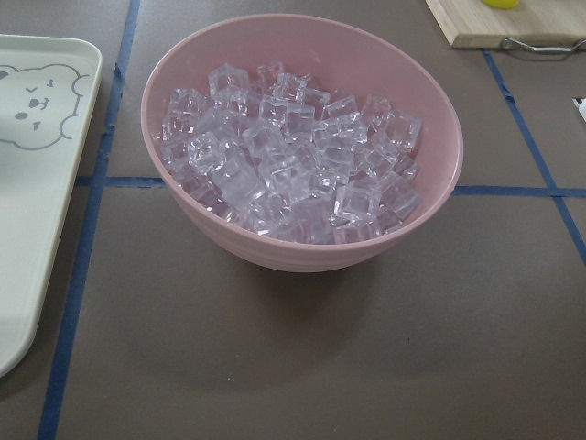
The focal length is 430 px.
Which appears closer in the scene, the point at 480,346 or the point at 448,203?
the point at 480,346

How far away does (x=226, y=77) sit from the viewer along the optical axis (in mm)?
309

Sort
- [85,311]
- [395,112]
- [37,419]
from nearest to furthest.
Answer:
[37,419]
[85,311]
[395,112]

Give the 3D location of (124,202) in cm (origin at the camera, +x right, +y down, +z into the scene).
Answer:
(-12.9, -1.6, 32.6)

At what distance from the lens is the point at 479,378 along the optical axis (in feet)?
0.949

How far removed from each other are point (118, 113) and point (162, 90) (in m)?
0.120

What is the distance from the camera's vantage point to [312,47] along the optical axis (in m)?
0.334

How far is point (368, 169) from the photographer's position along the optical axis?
0.300 metres

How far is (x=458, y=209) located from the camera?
36.6 cm

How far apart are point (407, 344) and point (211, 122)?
0.202 metres

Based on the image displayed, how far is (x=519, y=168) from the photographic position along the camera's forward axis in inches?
15.86

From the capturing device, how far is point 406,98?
318 millimetres

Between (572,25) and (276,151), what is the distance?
47.3 cm

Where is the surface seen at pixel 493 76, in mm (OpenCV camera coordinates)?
(224, -163, 476)

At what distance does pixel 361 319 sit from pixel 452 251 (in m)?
0.101

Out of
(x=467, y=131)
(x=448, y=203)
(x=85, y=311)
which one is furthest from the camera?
(x=467, y=131)

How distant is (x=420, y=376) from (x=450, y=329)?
0.143ft

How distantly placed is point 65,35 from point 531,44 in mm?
520

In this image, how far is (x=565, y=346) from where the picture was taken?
31.0 centimetres

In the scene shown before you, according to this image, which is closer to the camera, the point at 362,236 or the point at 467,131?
the point at 362,236

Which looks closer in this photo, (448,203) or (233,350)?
(233,350)

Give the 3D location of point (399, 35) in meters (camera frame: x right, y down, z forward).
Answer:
(0.123, -0.218, 0.495)

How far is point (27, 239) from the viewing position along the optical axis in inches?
11.69
